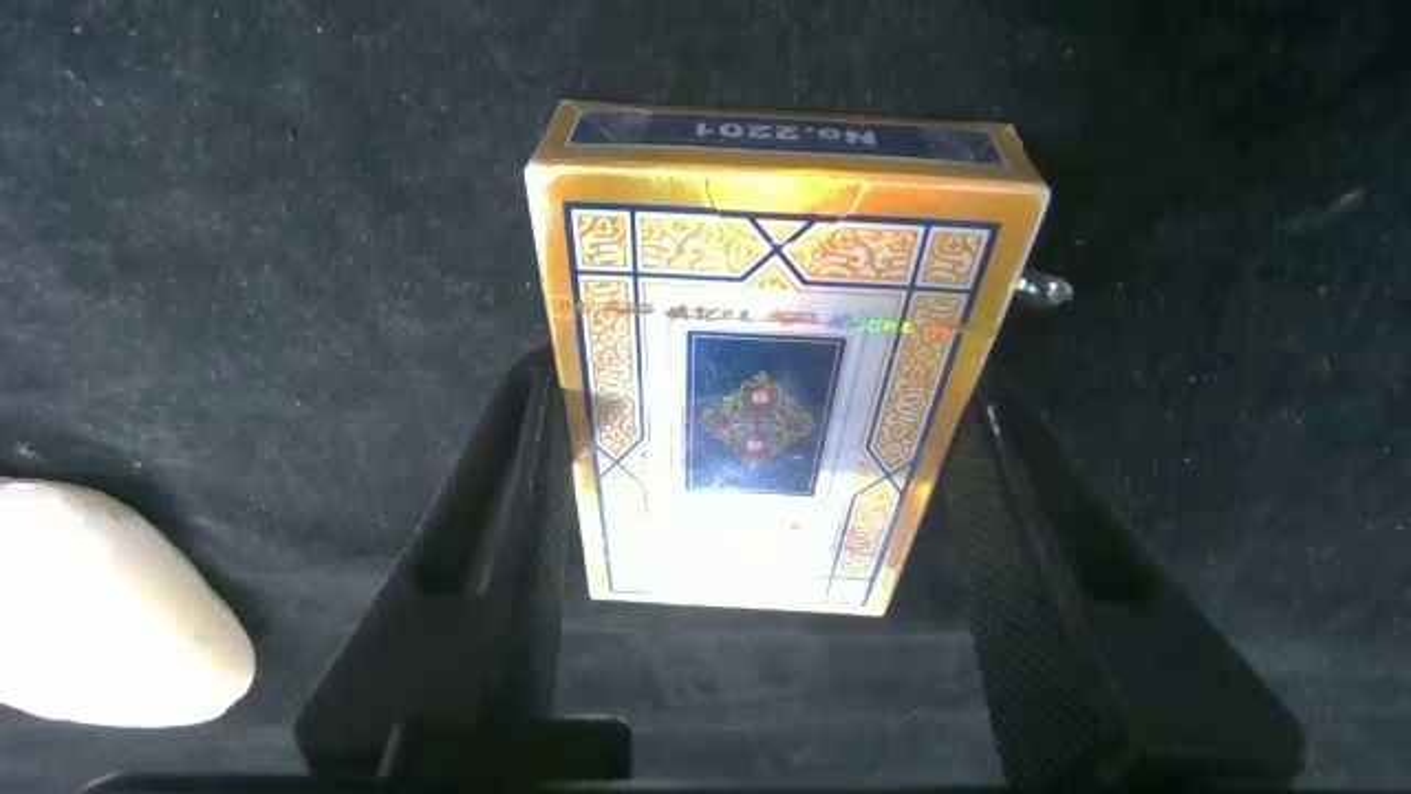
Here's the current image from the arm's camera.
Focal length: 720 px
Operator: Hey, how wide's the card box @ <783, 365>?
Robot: 6.6 cm
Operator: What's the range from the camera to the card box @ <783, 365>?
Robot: 11.2 cm
